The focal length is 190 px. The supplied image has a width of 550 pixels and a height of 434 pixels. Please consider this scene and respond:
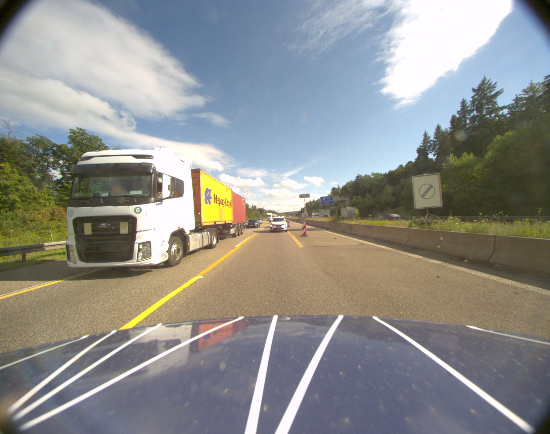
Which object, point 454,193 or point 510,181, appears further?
point 454,193

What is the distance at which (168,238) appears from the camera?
6.00 meters

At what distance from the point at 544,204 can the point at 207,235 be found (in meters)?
34.7

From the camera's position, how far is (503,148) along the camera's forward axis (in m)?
22.3

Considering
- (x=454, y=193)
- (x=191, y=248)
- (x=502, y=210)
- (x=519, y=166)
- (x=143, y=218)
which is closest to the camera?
(x=143, y=218)

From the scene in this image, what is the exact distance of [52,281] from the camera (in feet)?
18.5

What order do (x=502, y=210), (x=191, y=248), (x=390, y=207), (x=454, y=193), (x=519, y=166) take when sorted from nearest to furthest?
(x=191, y=248) < (x=519, y=166) < (x=502, y=210) < (x=454, y=193) < (x=390, y=207)

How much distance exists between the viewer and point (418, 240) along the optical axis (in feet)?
29.6

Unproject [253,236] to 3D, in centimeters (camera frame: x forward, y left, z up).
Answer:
(1710, 197, -154)

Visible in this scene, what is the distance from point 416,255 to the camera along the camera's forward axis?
7.60 metres

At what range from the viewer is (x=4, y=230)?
14445mm

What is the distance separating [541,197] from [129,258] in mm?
34523

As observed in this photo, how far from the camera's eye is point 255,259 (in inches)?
303

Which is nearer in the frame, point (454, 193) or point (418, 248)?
point (418, 248)

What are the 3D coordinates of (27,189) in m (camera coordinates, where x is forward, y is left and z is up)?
(24.04, 30.98, 3.67)

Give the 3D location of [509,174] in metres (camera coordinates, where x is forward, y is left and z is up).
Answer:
(22.40, -27.03, 5.19)

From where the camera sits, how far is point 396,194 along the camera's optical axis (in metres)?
57.3

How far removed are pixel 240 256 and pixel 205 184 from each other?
392cm

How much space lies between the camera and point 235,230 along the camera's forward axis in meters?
15.5

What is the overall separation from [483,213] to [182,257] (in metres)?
37.4

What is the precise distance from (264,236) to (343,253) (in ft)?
30.9

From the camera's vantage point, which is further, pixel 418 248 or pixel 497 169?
pixel 497 169

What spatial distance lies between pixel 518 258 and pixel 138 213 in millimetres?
9999
